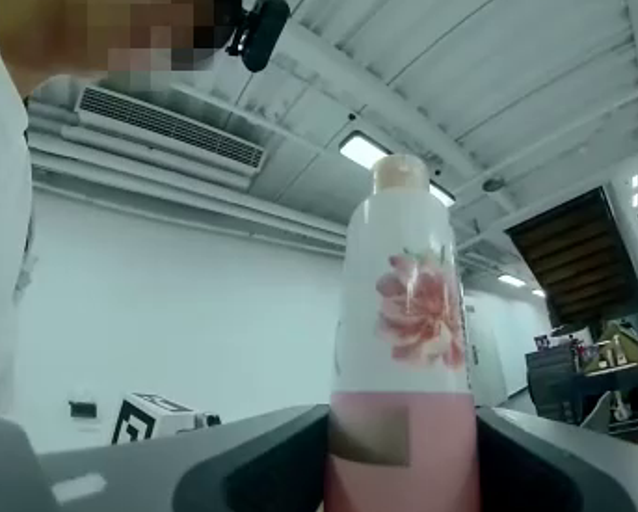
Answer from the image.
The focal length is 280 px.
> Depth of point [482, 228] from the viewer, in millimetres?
3310 millimetres.
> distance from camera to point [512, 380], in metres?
4.121 metres.
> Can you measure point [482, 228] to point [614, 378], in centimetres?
250.7 centimetres.
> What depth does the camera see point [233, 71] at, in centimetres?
164.2 centimetres.
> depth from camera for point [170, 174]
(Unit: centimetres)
198.4 centimetres.
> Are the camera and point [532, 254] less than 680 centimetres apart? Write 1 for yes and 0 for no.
1
